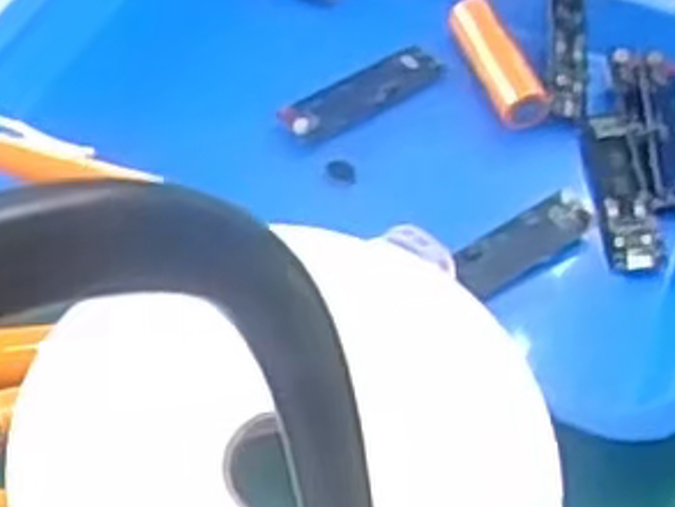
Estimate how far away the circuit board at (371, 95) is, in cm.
63.7
